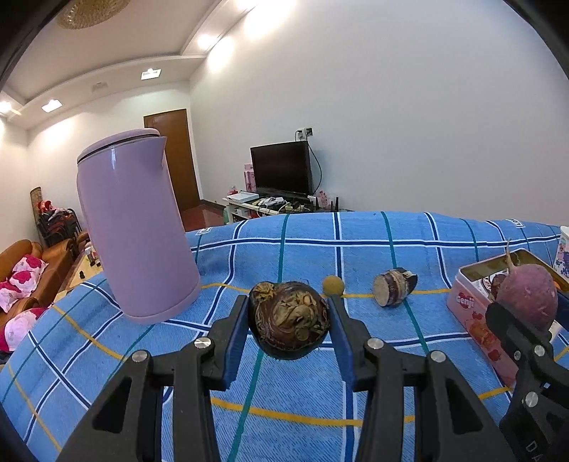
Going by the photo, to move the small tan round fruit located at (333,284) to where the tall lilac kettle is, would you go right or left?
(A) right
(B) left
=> (B)
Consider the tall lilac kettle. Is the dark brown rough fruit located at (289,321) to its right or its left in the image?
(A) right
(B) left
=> (A)
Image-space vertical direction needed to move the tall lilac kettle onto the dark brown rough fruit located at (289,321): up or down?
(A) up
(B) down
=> (B)
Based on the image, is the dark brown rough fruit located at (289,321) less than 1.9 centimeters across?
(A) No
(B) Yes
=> (A)
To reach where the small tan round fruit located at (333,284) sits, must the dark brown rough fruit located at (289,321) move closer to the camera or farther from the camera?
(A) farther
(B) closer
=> (A)
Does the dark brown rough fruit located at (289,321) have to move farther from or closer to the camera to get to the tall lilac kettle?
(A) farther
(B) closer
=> (A)
